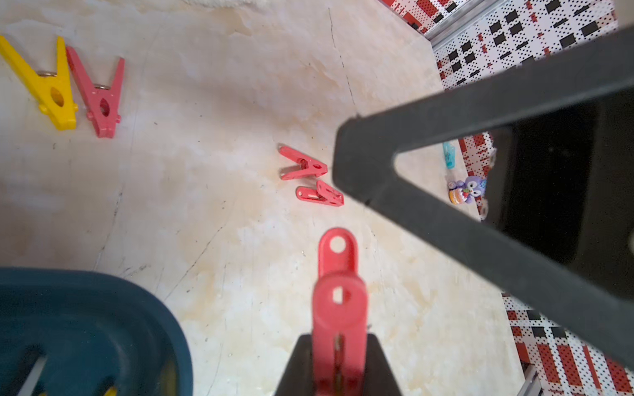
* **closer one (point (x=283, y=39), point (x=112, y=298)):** point (x=112, y=298)
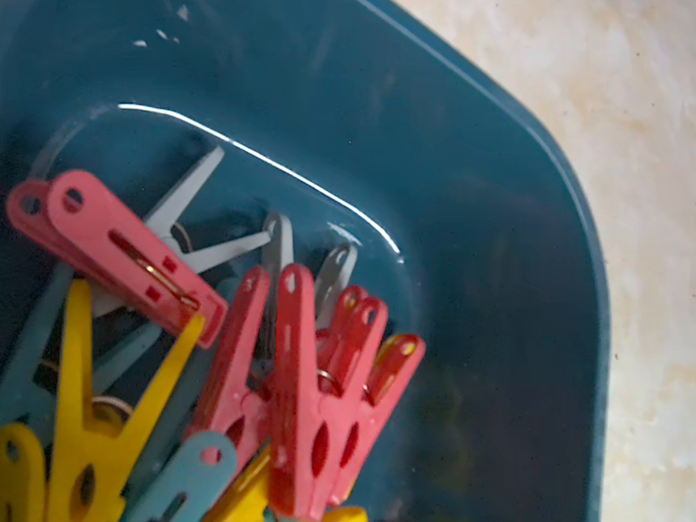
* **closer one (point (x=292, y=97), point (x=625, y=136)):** point (x=292, y=97)
